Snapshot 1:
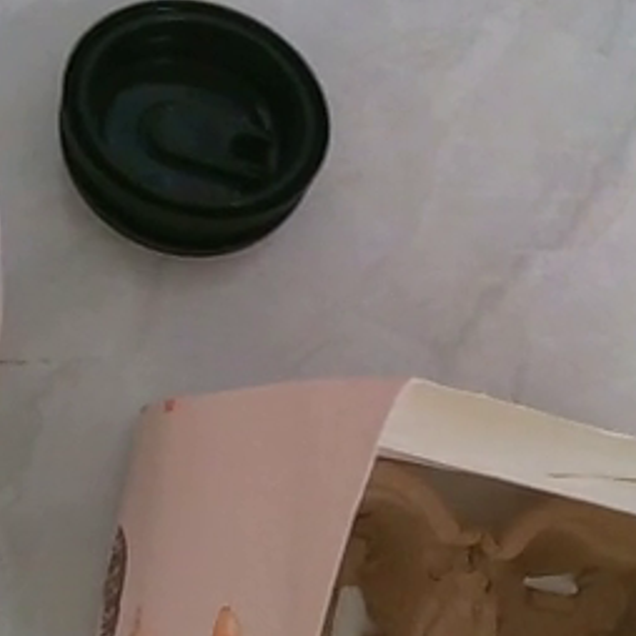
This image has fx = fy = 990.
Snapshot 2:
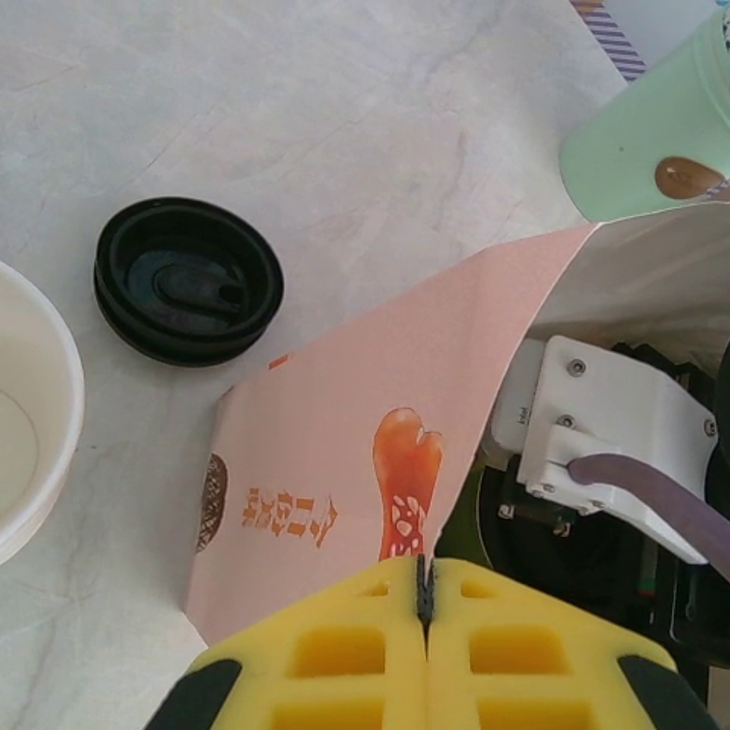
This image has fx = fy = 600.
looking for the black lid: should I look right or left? left
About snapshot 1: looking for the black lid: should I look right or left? left
